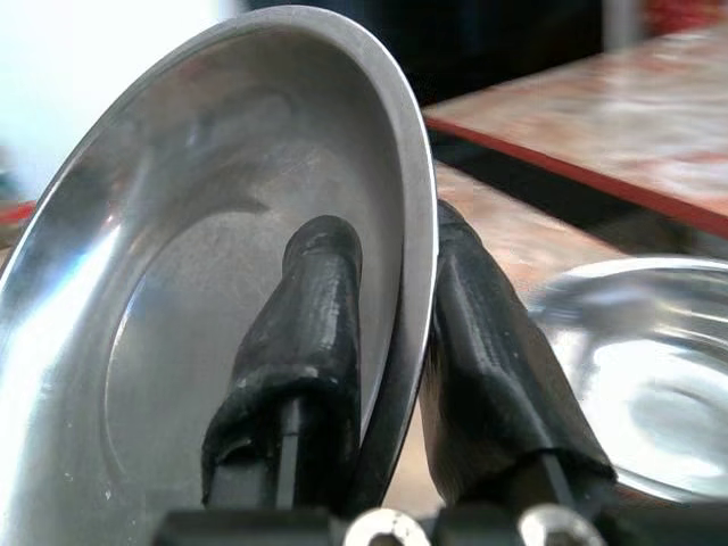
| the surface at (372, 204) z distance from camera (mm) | 109 |
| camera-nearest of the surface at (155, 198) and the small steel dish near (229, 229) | small steel dish near (229, 229) |
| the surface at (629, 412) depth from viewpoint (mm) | 202 |
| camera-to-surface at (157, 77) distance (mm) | 166 |
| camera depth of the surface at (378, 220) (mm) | 106 |
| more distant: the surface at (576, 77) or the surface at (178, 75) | surface at (576, 77) |
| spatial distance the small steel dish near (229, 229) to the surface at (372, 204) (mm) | 66 |
